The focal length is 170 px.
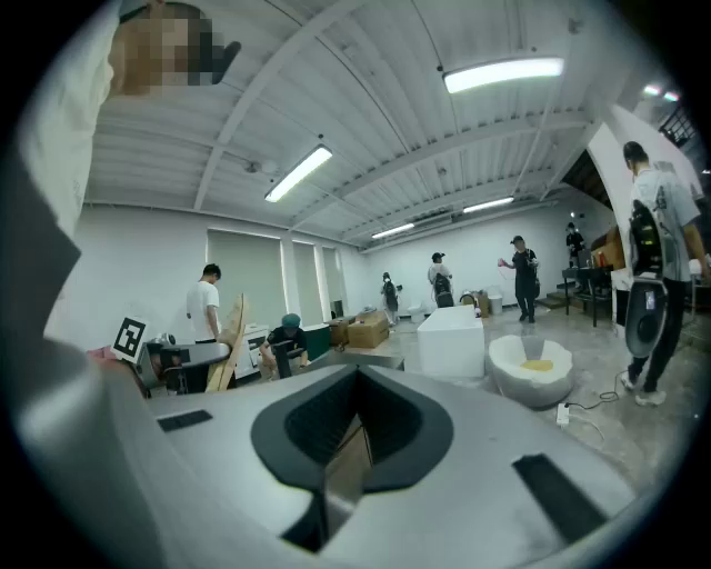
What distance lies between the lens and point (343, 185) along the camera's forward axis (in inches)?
107.79

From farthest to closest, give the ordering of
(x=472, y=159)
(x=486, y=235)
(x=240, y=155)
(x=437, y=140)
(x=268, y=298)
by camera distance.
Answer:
(x=486, y=235) → (x=268, y=298) → (x=472, y=159) → (x=437, y=140) → (x=240, y=155)

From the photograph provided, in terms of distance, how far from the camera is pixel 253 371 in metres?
2.201

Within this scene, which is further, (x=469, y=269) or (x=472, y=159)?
(x=469, y=269)

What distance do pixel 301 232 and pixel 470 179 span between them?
4.211m

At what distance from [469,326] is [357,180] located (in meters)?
2.723

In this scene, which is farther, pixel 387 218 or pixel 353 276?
pixel 353 276

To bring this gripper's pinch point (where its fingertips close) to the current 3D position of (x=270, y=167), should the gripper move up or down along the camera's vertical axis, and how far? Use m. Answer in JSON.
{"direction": "up", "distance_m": 1.396}

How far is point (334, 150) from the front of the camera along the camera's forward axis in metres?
1.892

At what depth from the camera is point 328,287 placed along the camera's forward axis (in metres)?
4.880

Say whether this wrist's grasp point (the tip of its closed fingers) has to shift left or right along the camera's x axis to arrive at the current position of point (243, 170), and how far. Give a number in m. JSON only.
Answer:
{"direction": "left", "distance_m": 1.575}

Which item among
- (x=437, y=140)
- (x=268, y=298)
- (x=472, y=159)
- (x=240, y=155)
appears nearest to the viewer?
(x=240, y=155)

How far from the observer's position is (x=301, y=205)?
3166mm

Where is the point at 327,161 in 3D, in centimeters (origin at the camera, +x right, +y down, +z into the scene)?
(-40.2, -172.2, 209.7)

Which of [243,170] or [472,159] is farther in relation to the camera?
[472,159]

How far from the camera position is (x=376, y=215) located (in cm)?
421.4

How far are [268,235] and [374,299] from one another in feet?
14.162

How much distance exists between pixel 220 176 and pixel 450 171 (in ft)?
12.561

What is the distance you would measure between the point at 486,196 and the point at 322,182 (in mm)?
3714

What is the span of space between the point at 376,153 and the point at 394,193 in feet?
4.302

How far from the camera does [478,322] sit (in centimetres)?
166.2

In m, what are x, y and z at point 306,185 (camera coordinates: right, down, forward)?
(-0.836, -1.635, 2.563)

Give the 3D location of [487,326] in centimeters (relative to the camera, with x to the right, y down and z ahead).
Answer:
(293.2, 101.6, 305.5)

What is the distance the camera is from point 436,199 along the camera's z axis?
352.3 cm

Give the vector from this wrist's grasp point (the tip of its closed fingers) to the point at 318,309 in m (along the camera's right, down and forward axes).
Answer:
(-0.991, 0.739, 4.321)

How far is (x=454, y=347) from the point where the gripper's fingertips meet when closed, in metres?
2.086

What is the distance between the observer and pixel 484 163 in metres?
2.201
